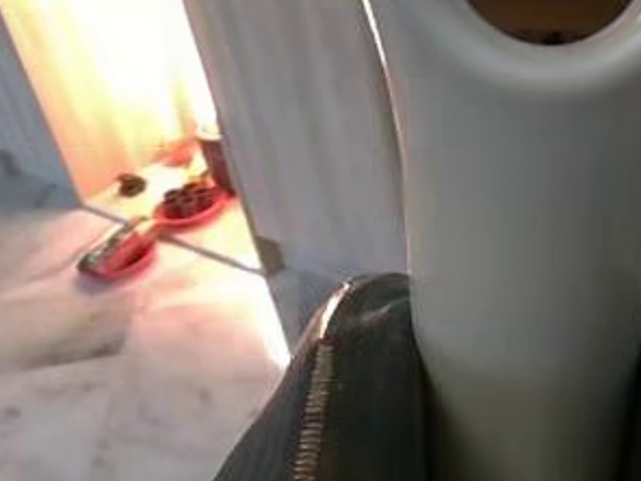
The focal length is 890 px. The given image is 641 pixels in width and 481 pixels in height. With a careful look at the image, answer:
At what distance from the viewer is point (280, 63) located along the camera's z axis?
4.027 feet

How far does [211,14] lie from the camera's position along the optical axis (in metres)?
1.284

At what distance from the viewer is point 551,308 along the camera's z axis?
6.8 cm

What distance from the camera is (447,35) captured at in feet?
0.199

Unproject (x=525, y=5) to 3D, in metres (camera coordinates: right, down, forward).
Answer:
(0.016, -0.018, 0.066)

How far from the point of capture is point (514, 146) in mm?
61

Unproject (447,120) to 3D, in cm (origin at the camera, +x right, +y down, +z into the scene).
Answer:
(0.9, -0.9, 6.3)

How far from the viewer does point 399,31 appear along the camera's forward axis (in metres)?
0.063

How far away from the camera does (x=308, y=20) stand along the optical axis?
1.138m

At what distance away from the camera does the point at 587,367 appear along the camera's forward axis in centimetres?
7.2

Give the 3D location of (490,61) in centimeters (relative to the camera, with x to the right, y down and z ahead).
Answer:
(1.2, -1.2, 6.0)

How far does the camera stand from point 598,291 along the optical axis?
67 mm

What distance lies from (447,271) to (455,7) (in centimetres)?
2.1
